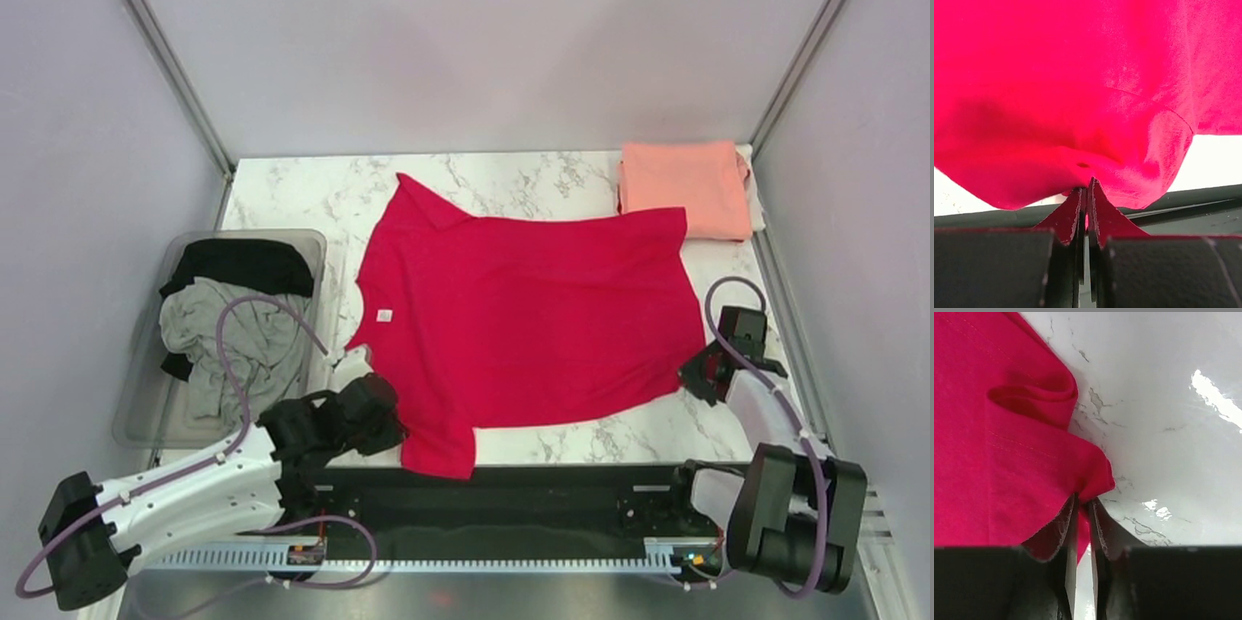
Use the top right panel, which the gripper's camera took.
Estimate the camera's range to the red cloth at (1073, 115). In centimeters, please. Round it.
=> about 16 centimeters
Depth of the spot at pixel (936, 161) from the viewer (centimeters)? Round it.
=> about 14 centimeters
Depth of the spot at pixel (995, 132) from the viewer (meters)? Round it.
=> about 0.15 meters
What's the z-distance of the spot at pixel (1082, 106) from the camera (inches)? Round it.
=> about 6 inches
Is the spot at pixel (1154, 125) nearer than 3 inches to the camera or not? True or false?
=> false
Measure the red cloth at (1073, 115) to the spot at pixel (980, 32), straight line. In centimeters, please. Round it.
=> about 7 centimeters
